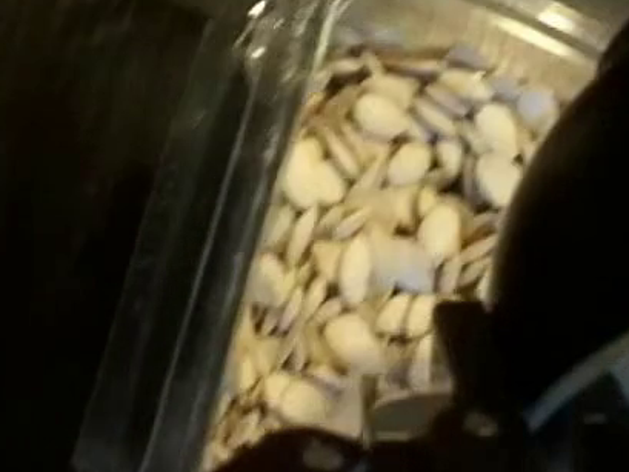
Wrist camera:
> Which lies at the greater depth: the spot at pixel (209, 297) or the spot at pixel (109, 323)?
The spot at pixel (109, 323).
> need distance the spot at pixel (534, 111) to the spot at pixel (109, 323)
14.1 centimeters.
> Quick one: depth of the spot at pixel (452, 417)?
13.0 centimeters.
> How far from the spot at pixel (159, 451) is the spot at pixel (402, 448)?
16.7 centimeters.
> What distance separates the spot at pixel (209, 297) from the spot at pixel (312, 411)?
5.5 centimeters.
> Can you tell how far the spot at pixel (402, 448) is from the camera?
13.2 centimeters.
> The spot at pixel (312, 411) — depth?
31.4 centimeters.
